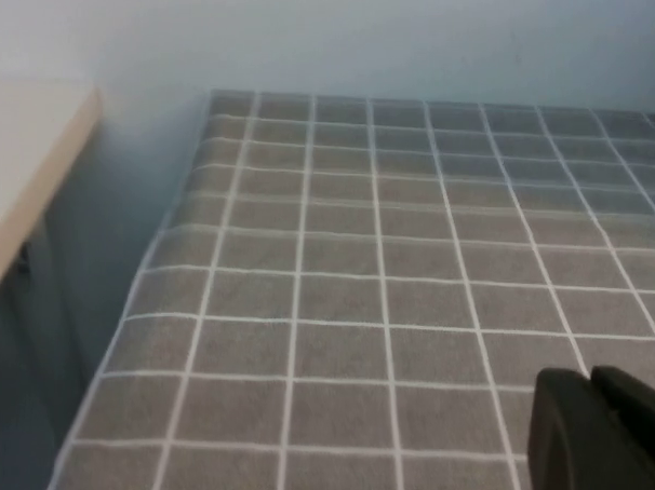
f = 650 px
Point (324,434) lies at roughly 12 inches from the camera.
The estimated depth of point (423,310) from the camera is 14 inches.
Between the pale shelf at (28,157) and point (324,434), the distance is 12 inches.
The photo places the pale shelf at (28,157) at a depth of 19 inches.
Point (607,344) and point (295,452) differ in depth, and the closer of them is point (295,452).
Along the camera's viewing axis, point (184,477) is 11 inches out.
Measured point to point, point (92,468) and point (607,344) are 10 inches apart.
